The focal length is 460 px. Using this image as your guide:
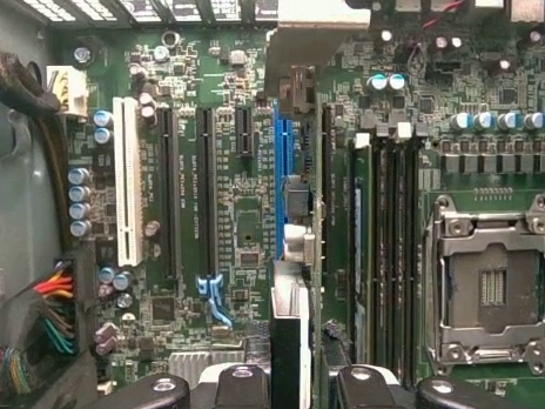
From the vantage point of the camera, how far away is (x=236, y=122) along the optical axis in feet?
0.78

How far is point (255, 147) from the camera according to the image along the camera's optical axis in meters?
0.25

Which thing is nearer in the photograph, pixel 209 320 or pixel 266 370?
pixel 266 370

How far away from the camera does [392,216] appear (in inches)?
9.80

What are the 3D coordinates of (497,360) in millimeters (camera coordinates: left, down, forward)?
(-125, 86, 256)

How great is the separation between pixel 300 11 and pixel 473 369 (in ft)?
0.76

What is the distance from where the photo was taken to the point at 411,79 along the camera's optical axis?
0.809ft

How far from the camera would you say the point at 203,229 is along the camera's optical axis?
0.25m

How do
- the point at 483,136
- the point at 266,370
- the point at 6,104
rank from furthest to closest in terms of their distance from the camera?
the point at 483,136, the point at 6,104, the point at 266,370

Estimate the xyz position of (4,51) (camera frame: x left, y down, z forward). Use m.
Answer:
(0.117, -0.067, 0.198)

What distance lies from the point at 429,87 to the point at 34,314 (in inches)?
8.71

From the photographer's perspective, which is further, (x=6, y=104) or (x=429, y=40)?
(x=429, y=40)

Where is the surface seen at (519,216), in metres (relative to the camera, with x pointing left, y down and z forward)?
(-0.134, 0.007, 0.249)

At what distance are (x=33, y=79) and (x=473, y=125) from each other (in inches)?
8.77

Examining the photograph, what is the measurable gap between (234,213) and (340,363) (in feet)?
0.45

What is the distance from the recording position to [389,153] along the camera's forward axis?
242 mm

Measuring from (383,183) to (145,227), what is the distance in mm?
127

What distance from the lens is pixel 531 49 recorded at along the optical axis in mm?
248

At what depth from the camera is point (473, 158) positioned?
0.24 meters

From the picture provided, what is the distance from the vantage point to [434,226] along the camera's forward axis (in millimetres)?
237

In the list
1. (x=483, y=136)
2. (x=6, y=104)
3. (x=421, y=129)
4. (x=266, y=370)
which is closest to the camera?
(x=266, y=370)

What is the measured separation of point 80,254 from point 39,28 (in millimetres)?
115
